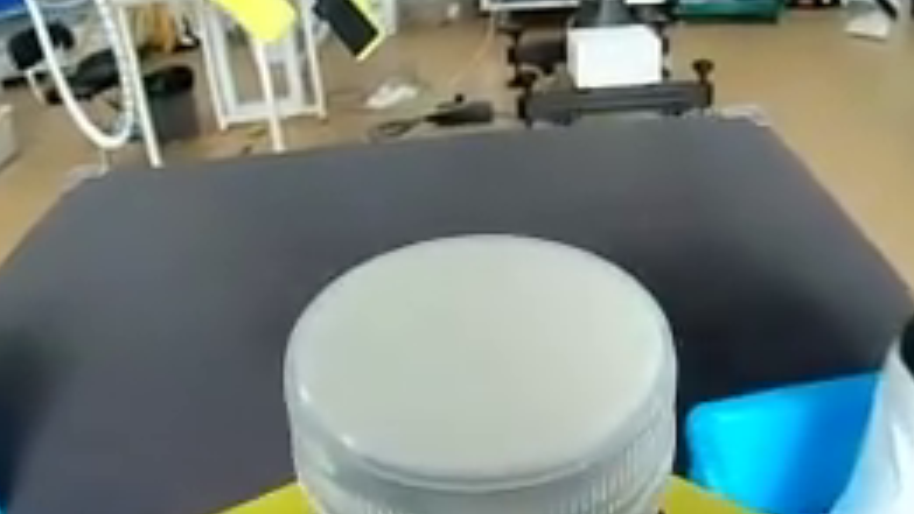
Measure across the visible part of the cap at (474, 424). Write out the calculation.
Actual size: about 4.3 cm
Edges: (288, 424), (674, 424)
Size in pixels = 674 - 288 = 386 px
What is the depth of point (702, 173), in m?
0.59
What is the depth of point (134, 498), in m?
0.32
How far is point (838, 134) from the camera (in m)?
2.52
